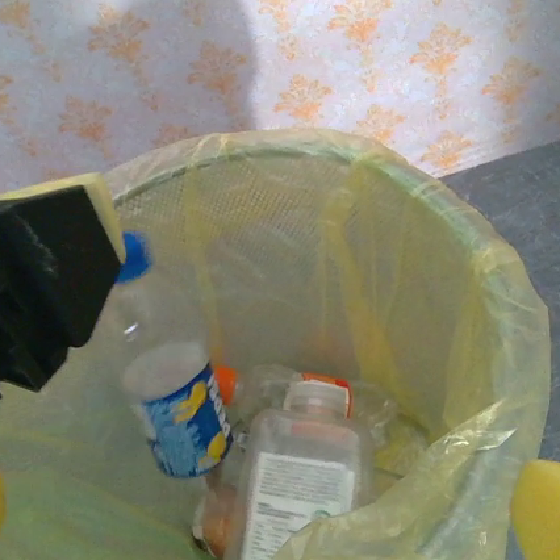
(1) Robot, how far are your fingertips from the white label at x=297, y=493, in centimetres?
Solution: Close to 25.3 cm.
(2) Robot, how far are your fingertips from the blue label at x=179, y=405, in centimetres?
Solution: Close to 23.9 cm.
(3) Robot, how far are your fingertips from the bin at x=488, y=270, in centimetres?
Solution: Close to 14.5 cm.
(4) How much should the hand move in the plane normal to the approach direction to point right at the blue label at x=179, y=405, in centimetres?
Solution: The gripper should go 4.9 cm to the left and 13.5 cm down.
